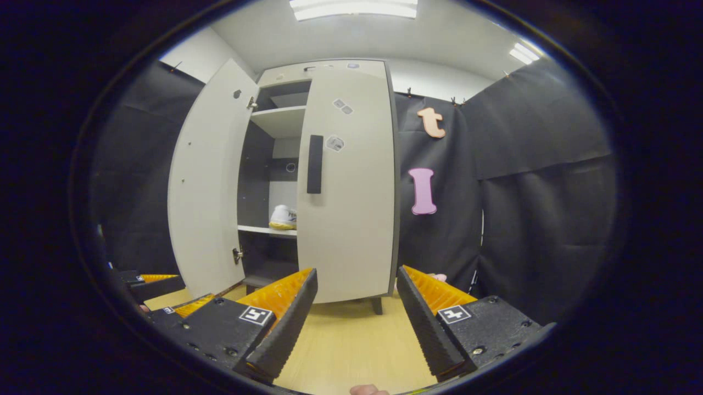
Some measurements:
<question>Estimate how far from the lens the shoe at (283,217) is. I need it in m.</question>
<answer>0.478</answer>
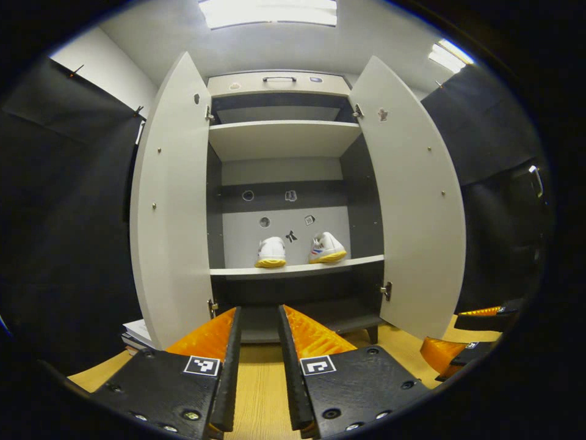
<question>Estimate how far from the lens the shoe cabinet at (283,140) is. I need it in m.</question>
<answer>0.587</answer>
